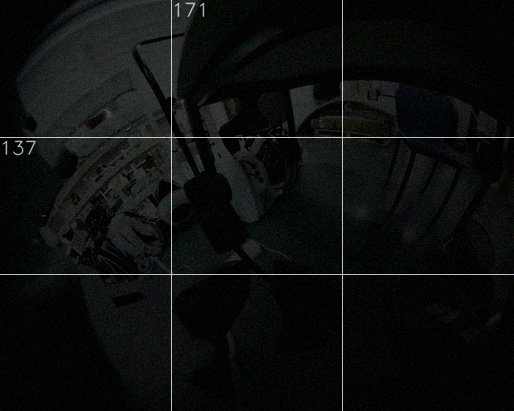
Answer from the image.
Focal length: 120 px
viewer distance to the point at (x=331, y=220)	25 inches
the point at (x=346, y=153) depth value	45 inches
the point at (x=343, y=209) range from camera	26 inches
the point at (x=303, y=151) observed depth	57 inches
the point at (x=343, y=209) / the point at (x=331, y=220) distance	5 inches
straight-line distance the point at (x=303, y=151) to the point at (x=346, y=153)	21 inches
